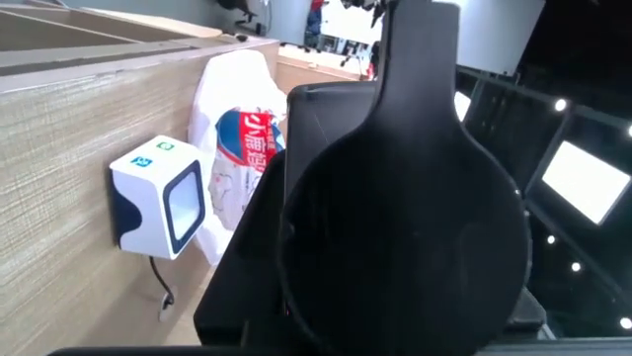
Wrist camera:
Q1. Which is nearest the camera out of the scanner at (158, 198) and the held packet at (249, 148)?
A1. That would be the scanner.

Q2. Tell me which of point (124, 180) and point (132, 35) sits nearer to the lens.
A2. Point (124, 180) is in front.

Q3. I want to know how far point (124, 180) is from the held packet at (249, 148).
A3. Approximately 7.7 inches.

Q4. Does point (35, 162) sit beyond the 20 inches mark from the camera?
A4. No

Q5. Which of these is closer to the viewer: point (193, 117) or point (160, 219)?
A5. Point (160, 219) is closest.

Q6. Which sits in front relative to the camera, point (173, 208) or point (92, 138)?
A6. Point (92, 138) is in front.

